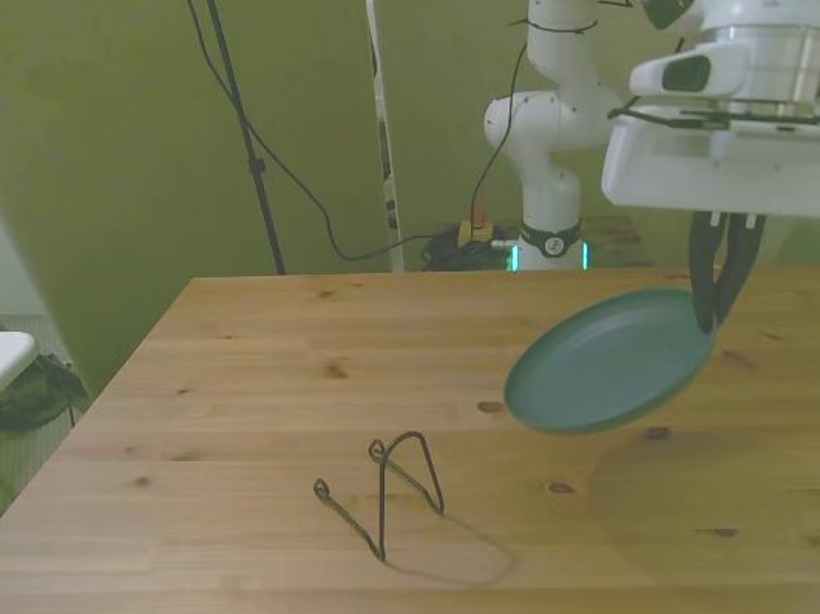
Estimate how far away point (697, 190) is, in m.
0.44
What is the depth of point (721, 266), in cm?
47.8
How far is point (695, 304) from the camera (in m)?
0.49
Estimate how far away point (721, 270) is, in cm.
47.7
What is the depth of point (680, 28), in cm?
48.8
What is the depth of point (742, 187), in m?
0.44
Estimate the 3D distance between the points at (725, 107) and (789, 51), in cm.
5.1
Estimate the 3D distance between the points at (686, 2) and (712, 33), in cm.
5.3
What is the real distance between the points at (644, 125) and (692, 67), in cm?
4.7
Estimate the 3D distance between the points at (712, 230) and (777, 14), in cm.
14.9
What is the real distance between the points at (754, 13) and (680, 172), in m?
0.11
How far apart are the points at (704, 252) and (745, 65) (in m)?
0.14
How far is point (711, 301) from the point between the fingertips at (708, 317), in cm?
2.0
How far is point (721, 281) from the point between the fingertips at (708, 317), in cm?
3.4
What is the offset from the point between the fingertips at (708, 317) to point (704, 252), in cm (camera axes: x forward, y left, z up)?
-2.8, 1.4, 5.0
